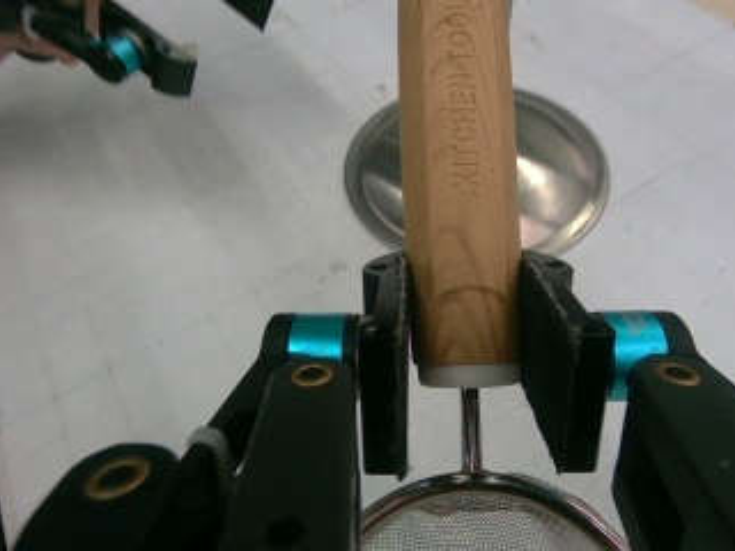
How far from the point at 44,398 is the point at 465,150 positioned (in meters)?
0.22

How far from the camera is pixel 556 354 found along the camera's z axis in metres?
0.07

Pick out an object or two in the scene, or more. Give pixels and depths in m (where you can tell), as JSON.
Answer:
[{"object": "handle", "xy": [460, 173], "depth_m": 0.087}, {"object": "wire mesh bowl", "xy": [485, 529]}]

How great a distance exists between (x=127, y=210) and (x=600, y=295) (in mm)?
255

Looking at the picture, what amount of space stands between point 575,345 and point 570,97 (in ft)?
0.96

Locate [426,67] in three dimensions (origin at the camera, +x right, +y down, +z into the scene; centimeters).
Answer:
(1.1, -3.9, 9.2)

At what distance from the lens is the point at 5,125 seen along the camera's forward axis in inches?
13.62

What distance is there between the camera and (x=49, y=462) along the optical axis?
212mm

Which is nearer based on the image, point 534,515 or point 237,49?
point 534,515

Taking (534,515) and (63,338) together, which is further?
(63,338)

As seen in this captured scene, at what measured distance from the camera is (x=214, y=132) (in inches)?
12.69

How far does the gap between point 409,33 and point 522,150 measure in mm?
198

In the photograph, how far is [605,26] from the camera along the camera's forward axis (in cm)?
35.0

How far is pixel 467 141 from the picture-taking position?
0.09m

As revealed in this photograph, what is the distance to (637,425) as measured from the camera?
60mm

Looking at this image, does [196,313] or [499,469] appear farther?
[196,313]

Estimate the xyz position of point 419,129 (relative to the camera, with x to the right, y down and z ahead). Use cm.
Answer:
(1.0, -2.7, 9.1)

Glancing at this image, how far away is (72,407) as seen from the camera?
225mm
